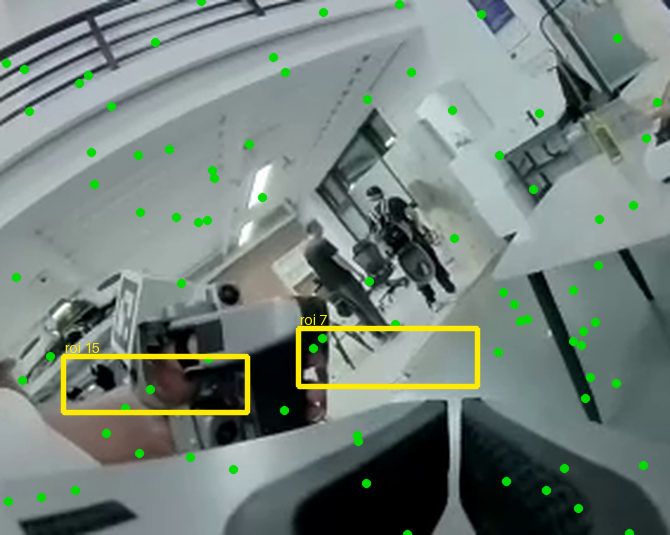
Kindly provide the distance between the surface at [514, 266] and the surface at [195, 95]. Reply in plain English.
The direct distance between the surface at [514, 266] and the surface at [195, 95] works out to 2.45 m.
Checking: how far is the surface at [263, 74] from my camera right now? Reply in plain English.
From where the picture was taken, the surface at [263, 74] is about 2.58 m away.
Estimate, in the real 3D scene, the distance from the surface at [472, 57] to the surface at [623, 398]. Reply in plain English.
The estimated distance from the surface at [623, 398] to the surface at [472, 57] is 3.29 m.
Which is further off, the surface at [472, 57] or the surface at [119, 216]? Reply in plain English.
Measured from the camera, the farther of the surface at [472, 57] and the surface at [119, 216] is the surface at [119, 216].
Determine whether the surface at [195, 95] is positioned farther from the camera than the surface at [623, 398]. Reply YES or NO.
YES.
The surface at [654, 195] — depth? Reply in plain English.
The surface at [654, 195] appears at a camera distance of 0.52 m.
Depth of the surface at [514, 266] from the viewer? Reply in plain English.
The camera is separated from the surface at [514, 266] by 0.82 m.
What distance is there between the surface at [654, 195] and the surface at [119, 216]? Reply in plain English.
The surface at [119, 216] lies at a distance from the surface at [654, 195] of about 4.28 m.
